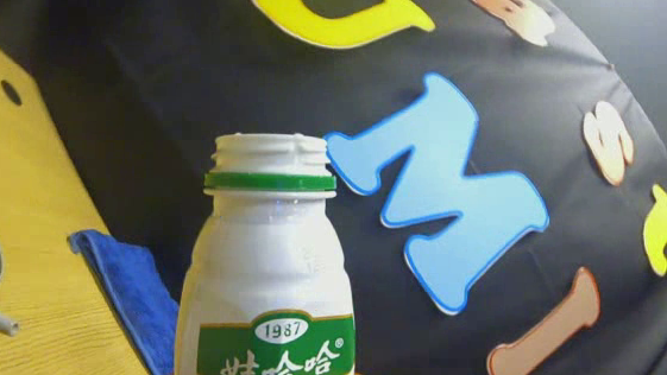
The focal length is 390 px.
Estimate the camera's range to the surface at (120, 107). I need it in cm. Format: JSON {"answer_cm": 55.4}
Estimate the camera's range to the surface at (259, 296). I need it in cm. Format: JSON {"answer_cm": 8.8}
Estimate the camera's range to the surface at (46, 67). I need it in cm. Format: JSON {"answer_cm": 49.4}
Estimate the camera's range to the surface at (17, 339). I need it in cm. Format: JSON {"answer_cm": 18.2}
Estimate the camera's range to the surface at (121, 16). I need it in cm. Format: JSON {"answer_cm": 54.2}
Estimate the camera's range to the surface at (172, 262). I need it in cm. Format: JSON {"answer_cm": 51.5}
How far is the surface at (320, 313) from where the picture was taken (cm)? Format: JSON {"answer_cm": 9.3}
